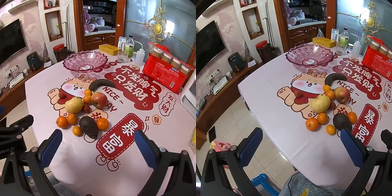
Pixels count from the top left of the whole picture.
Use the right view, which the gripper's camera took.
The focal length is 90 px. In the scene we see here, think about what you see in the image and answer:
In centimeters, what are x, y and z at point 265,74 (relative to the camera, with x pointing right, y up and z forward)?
(-16.8, 14.4, 52.4)

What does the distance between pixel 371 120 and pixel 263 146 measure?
1.119m

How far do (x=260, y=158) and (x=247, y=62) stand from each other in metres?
1.518

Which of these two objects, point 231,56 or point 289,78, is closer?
point 289,78

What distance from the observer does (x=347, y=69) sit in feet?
1.523

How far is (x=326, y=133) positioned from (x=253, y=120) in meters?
1.152

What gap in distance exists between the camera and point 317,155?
25.2cm

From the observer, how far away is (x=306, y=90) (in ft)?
1.344

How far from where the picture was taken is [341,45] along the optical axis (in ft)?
1.708

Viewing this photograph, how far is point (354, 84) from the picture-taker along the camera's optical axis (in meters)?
0.396

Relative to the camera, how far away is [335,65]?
0.495 m

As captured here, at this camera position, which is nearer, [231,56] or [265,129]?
[265,129]

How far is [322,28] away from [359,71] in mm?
1849

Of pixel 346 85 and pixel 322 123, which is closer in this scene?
pixel 322 123

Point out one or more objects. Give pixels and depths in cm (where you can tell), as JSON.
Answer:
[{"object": "yellow pear", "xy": [320, 103], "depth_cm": 29.4}, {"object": "empty pink glass bowl", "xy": [310, 55]}, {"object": "red apple", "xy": [342, 94], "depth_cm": 31.0}, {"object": "blackened banana", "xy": [335, 78], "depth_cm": 41.5}, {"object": "dark avocado", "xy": [342, 121], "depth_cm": 26.0}, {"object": "yellow tin", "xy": [324, 41], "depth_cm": 63.1}]

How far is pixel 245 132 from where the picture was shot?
110.7cm

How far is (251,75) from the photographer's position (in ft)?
1.784

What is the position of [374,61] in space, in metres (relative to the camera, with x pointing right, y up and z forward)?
(0.511, 0.246, 0.396)
